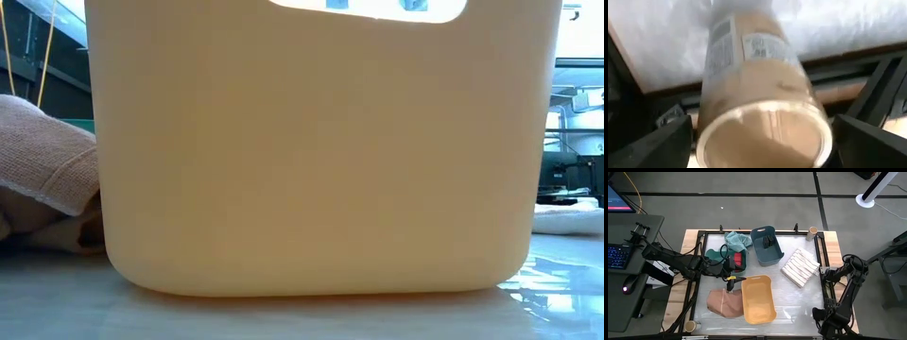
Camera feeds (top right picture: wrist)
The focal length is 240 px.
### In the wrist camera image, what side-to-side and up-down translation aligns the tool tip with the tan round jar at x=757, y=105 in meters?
0.004 m left, 0.017 m up

